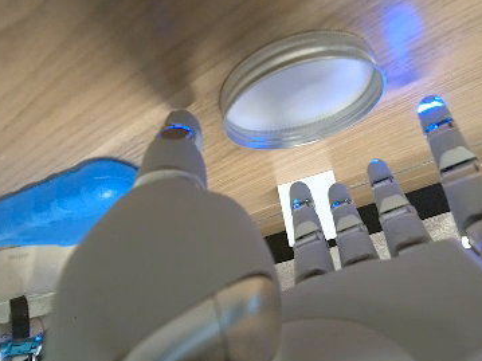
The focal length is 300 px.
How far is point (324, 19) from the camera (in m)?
0.118
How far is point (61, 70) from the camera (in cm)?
11.2
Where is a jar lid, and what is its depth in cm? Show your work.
Position in the image: (302, 89)
Edges: (222, 115), (375, 64)
Apparent size = √((375 - 222)² + (115 - 64)²) = 161 px
Real size ≈ 7.7 cm
Distance from the camera = focal length × real size / apparent size = 300 × 7.7 / 161 = 14.3 cm
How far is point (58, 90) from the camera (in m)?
0.122
